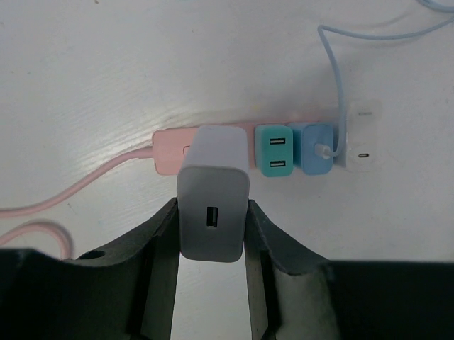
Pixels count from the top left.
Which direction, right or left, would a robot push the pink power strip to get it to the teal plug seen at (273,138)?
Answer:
right
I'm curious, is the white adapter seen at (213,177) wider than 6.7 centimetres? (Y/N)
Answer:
N
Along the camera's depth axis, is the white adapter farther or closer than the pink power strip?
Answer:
closer
